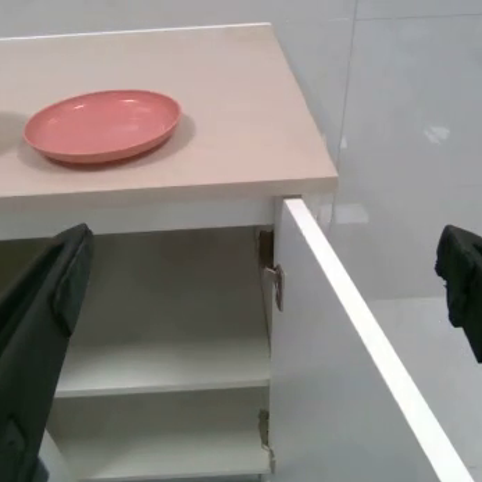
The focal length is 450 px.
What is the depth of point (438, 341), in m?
1.153
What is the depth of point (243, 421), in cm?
89.1
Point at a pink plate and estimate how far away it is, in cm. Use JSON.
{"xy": [107, 125], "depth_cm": 51.3}
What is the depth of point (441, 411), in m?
1.018
